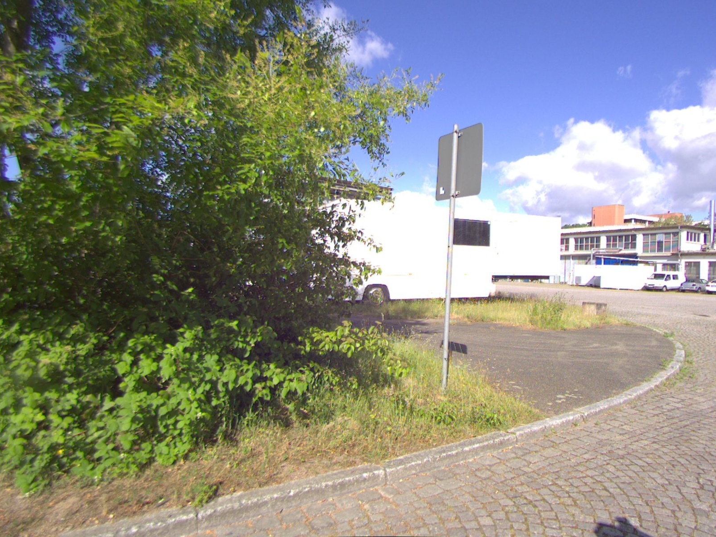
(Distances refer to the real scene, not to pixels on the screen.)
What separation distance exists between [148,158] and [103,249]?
2073 mm

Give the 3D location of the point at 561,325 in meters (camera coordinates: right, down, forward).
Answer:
(5.45, 1.46, 11.40)

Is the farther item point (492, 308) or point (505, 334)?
point (492, 308)

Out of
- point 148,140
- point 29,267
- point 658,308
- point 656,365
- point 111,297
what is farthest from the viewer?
point 658,308

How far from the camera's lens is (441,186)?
5093 mm

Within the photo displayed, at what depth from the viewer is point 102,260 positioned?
3744 mm

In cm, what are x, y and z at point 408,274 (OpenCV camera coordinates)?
(186, 19, 1579)

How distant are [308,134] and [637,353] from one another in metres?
7.57

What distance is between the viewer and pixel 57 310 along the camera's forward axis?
3.56 metres

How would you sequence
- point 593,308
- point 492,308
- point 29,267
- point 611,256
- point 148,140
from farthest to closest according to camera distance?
point 611,256 → point 593,308 → point 492,308 → point 29,267 → point 148,140

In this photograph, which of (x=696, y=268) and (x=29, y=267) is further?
(x=696, y=268)

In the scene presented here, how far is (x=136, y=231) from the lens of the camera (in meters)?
4.31

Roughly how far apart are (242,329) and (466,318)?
9529mm

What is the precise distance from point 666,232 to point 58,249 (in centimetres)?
6171

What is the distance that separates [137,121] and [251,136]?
3.11ft

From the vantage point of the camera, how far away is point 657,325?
42.4 ft

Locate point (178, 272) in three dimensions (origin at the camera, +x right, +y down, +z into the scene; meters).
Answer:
(-1.81, 0.04, 4.63)

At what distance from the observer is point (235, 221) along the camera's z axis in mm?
3025

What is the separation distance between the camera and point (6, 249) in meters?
3.27

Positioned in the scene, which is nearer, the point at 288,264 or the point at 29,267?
the point at 29,267

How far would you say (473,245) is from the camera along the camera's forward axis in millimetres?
16971

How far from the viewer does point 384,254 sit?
1541 centimetres

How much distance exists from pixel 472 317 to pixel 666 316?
29.1ft
